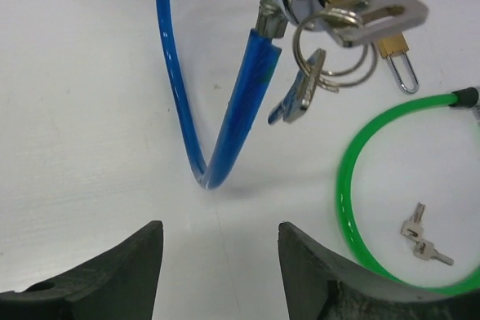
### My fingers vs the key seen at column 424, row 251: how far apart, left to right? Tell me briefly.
Close to 7.6 inches right.

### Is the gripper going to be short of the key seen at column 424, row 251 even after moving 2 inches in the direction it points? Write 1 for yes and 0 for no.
1

